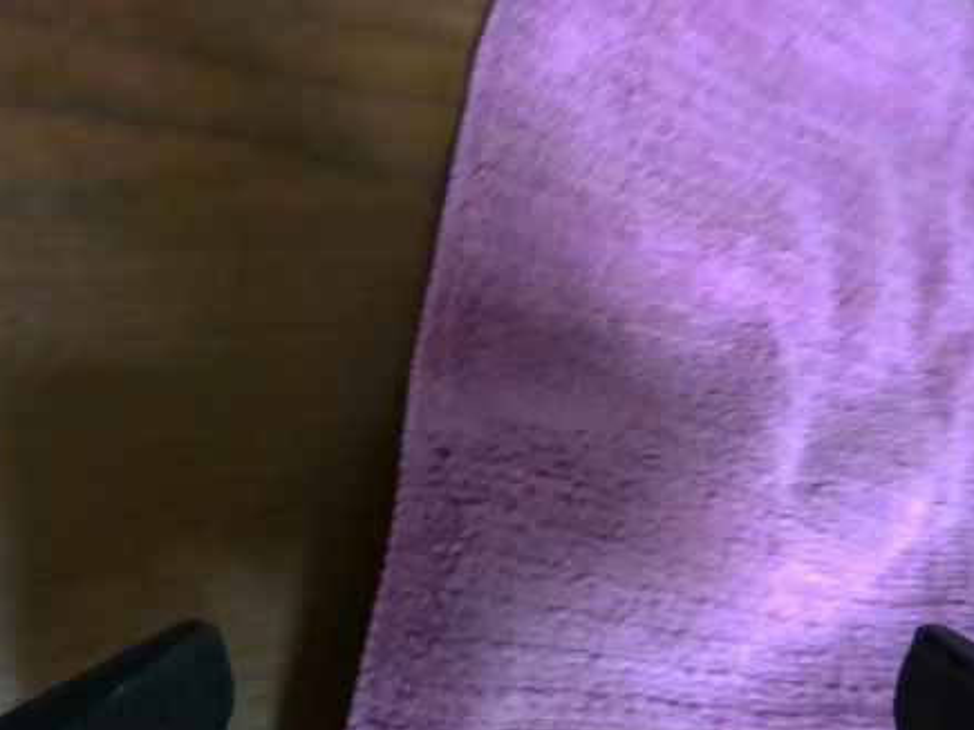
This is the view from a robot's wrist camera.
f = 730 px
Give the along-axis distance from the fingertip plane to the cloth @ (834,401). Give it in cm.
10.9 centimetres.
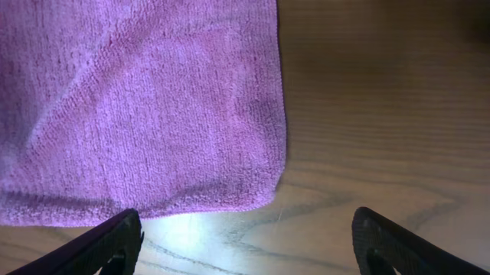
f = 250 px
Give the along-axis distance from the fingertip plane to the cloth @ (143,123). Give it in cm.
13.3 centimetres.
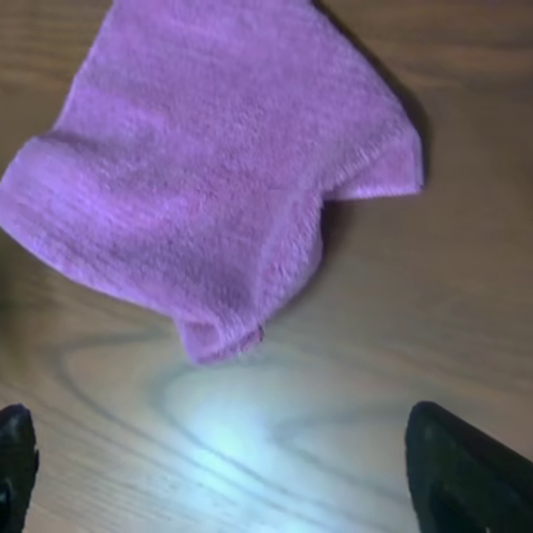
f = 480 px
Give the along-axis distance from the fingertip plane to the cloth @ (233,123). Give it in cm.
26.9 centimetres.
